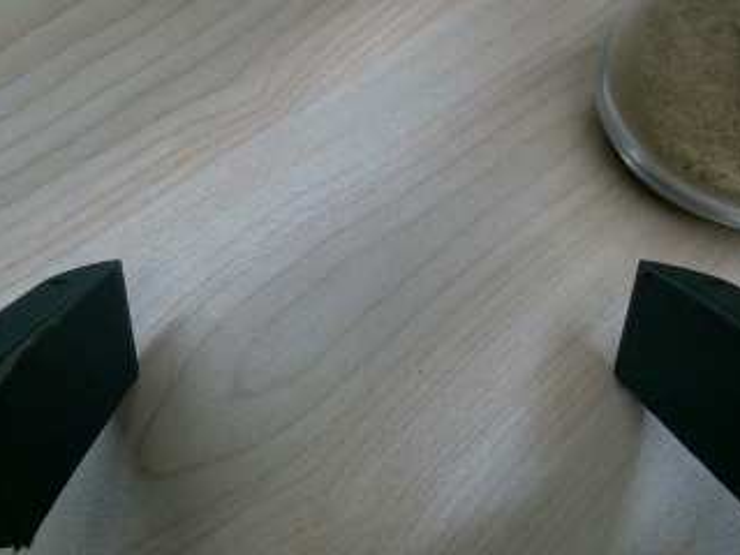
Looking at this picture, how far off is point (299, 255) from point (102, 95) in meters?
0.07

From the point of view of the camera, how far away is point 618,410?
3.92 inches

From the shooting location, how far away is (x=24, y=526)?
2.31 inches

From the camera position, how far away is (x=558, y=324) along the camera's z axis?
0.348 feet

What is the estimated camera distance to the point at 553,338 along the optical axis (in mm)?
105

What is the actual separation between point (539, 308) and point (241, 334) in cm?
6.2

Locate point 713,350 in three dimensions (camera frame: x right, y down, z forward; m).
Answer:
(0.047, 0.010, 0.072)

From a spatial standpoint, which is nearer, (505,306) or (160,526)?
(160,526)

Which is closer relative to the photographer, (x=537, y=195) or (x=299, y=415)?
(x=299, y=415)

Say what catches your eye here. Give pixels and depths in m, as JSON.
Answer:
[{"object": "white-lidded jar", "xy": [736, 109], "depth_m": 0.100}]

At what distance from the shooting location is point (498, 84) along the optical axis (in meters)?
0.13

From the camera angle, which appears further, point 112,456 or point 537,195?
point 537,195

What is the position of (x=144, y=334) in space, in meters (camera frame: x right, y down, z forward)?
(-0.046, 0.012, 0.099)

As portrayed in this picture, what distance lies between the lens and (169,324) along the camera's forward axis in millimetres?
100

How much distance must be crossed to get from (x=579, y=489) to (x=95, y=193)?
118mm

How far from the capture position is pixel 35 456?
0.198 ft

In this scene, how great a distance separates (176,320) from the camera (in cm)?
10.1

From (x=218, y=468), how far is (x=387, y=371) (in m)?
0.04
